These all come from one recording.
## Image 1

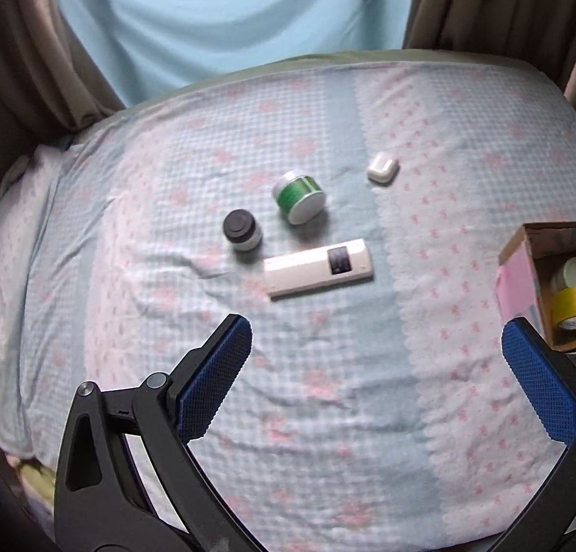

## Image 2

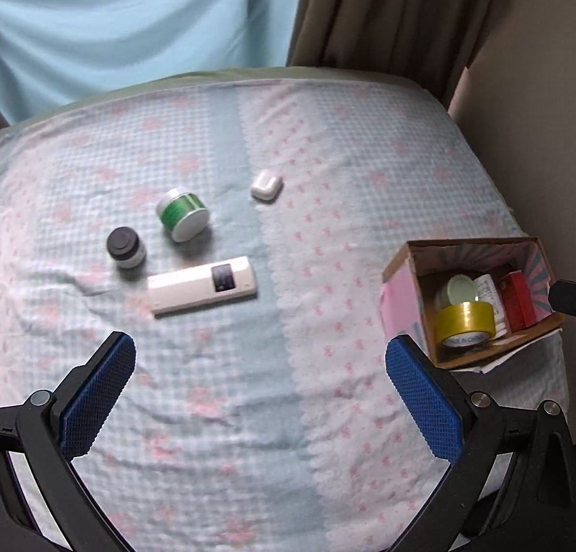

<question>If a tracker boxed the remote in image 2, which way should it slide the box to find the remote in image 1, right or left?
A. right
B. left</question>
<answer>A</answer>
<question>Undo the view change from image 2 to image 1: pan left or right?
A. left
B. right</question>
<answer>B</answer>
